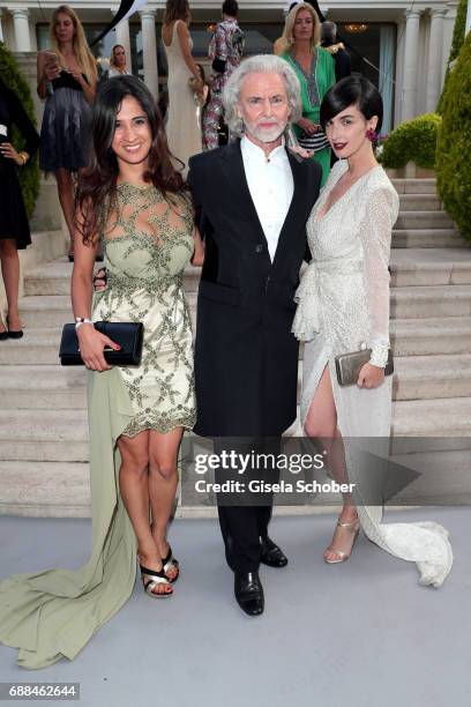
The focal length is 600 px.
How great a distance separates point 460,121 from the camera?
5238 millimetres

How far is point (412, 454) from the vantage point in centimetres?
386

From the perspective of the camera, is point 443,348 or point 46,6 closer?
point 443,348

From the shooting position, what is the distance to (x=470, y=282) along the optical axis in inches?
203

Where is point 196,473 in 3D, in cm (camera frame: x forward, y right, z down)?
(361, -23, 71)

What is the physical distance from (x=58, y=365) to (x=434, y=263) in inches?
125

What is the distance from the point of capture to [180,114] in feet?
23.0

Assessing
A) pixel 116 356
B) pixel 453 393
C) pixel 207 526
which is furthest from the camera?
pixel 453 393

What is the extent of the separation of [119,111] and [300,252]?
894 millimetres

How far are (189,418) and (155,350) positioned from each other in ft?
1.08

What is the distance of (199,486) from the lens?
350 centimetres

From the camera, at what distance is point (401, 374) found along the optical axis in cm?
424

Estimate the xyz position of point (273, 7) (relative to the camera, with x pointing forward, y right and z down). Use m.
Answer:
(18.61, 1.16, -10.66)

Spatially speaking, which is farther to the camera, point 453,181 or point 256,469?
point 453,181

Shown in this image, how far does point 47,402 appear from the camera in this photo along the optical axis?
4086 millimetres

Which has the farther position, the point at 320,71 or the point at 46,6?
the point at 46,6

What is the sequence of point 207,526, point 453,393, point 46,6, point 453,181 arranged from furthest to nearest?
point 46,6
point 453,181
point 453,393
point 207,526

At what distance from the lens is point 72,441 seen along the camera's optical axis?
3756 millimetres

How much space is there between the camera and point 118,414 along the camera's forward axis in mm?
2428

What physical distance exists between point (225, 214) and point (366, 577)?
1773 mm

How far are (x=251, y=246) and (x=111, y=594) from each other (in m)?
1.61

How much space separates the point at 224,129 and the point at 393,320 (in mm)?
4078

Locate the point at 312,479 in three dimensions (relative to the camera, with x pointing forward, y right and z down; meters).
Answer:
(3.54, 0.45, 0.74)
